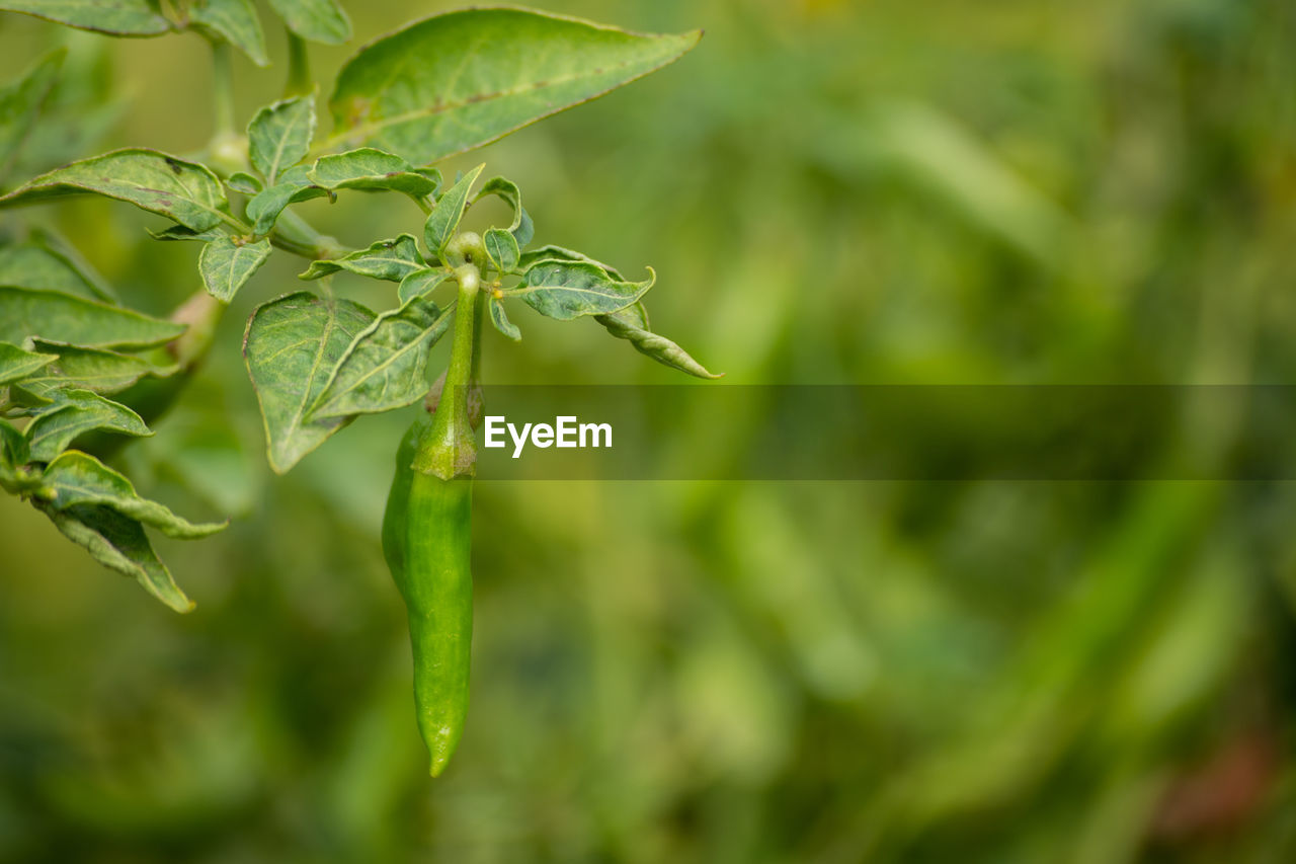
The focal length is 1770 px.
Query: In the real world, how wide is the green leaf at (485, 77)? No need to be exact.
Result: about 1 in
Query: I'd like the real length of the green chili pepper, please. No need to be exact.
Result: about 3 in
